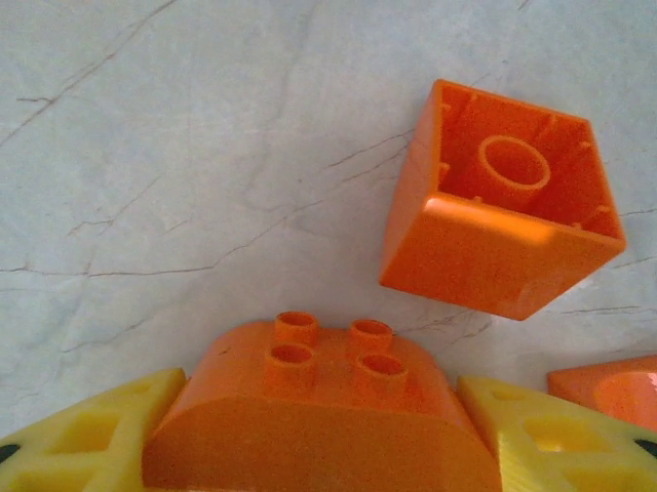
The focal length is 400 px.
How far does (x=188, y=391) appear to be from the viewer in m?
0.07

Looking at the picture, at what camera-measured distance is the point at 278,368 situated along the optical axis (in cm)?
6.7

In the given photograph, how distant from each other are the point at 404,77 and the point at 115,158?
6.7 centimetres

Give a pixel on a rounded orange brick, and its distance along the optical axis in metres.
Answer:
(318, 410), 0.064 metres

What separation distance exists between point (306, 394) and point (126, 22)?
0.09 metres

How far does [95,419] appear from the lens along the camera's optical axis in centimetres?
6.9

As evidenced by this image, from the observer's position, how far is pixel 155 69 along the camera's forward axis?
87 millimetres

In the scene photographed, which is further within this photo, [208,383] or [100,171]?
[100,171]

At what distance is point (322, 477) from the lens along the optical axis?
0.211 ft

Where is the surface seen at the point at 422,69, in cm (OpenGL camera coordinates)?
(2.1, 3.8, -8.6)

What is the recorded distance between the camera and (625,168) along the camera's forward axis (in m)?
0.09

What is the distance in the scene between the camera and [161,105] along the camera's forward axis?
8.8 cm

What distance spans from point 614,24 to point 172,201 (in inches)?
4.03

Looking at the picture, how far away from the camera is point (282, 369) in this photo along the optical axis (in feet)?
0.22

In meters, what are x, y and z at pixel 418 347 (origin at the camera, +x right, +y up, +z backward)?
(0.022, -0.023, -0.093)

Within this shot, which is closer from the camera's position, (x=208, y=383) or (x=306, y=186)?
(x=208, y=383)

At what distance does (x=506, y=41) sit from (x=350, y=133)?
0.125 ft
